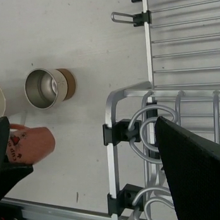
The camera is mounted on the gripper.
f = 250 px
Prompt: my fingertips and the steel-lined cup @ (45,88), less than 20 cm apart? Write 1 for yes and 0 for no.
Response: 0

